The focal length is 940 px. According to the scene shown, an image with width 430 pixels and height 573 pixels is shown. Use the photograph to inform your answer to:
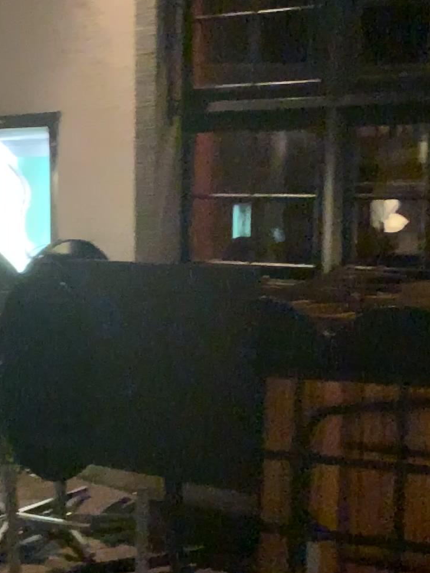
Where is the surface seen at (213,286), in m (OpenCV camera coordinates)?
(-0.01, 0.00, 3.25)

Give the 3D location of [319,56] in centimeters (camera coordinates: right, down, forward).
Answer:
(45, -100, 414)

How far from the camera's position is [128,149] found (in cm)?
431

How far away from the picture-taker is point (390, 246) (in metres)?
4.09

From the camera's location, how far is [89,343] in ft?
11.6

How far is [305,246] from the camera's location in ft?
14.0

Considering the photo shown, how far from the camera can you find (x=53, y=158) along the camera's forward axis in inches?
182

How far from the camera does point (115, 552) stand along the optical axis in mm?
3587

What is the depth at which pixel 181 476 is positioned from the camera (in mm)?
3420

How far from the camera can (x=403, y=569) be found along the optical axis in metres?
2.87

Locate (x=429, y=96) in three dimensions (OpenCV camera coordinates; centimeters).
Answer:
(89, -78, 392)

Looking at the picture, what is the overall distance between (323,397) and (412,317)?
0.40 m

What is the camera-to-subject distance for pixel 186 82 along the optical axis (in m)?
4.42
